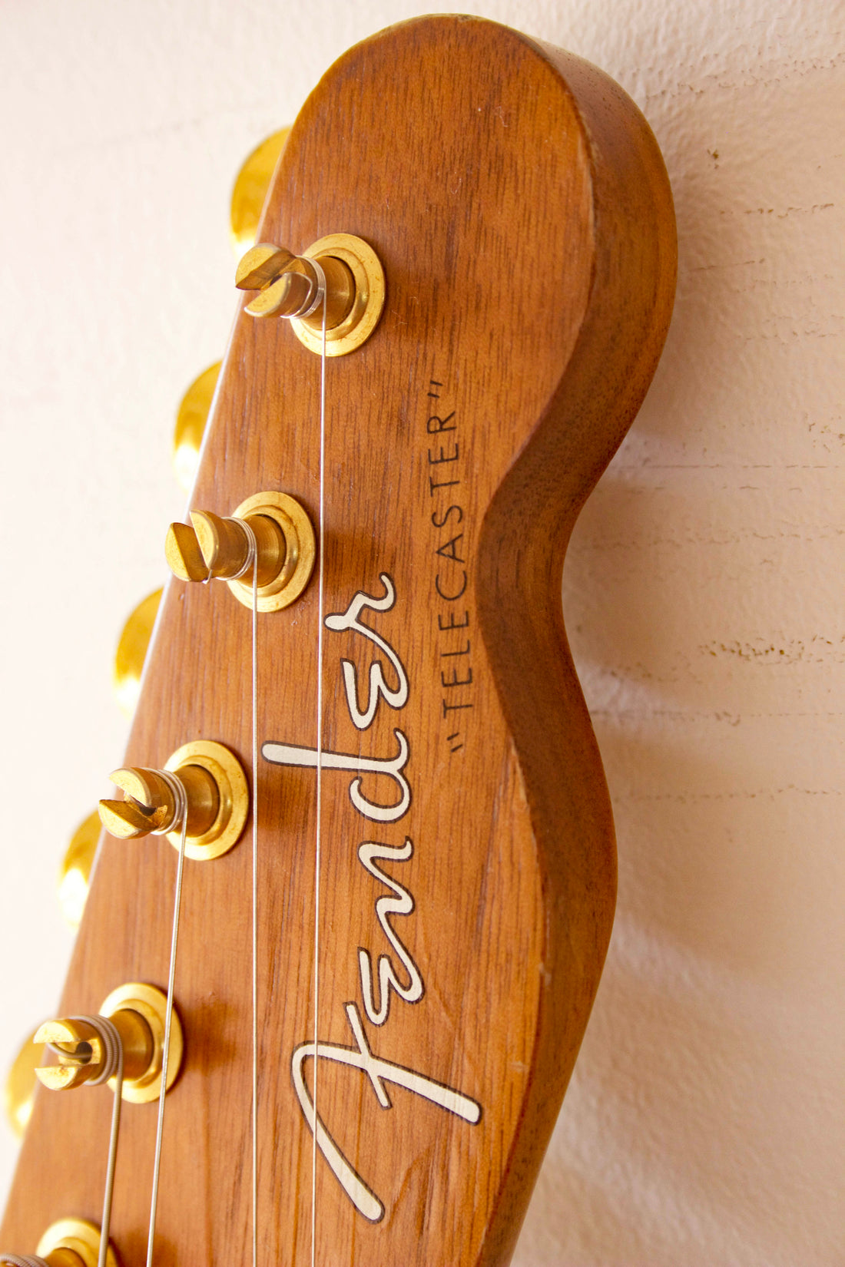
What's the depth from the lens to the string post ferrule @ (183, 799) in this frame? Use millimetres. 173 millimetres from the camera.
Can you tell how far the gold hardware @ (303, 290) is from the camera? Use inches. Depth: 6.4 inches.
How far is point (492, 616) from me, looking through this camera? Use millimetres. Estimated at 160 millimetres.
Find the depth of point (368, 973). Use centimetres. Close to 16.2 centimetres.
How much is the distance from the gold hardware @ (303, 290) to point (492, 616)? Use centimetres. Looks like 3.5 centimetres.
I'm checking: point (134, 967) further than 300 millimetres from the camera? Nope
